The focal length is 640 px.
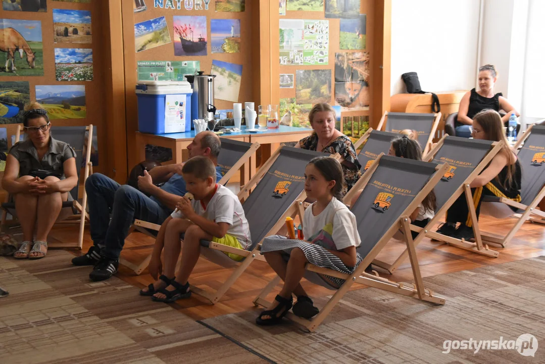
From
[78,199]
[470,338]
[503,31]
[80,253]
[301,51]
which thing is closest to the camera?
[470,338]

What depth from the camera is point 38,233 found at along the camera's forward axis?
15.6 ft

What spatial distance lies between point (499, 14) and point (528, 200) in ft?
14.8

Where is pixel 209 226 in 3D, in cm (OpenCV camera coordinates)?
(-35, 25, 353)

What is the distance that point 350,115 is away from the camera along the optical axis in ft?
25.5

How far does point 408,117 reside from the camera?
6527 millimetres

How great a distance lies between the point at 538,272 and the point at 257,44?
388 centimetres

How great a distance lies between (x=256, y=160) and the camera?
23.2 feet

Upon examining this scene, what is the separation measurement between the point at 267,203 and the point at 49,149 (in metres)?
1.90

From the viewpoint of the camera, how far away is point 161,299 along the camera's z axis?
3686 mm

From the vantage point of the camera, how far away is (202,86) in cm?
634

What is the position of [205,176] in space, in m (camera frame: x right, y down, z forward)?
(-0.38, -0.03, 3.62)

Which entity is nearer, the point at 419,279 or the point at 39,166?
the point at 419,279

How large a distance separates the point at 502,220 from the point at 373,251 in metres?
2.99

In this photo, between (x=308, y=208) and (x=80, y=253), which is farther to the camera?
(x=80, y=253)

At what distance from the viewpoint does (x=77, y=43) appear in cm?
615

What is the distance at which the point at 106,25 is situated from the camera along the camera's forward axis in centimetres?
614

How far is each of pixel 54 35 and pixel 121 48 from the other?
620mm

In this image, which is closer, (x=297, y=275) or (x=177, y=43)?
(x=297, y=275)

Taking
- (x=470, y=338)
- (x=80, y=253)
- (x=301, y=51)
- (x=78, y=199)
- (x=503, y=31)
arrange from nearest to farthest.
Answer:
(x=470, y=338) < (x=80, y=253) < (x=78, y=199) < (x=301, y=51) < (x=503, y=31)

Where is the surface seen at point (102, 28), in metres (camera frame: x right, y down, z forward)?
(-1.66, -1.51, 6.23)

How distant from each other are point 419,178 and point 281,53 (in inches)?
148

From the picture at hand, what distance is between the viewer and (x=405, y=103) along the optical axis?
7.85m
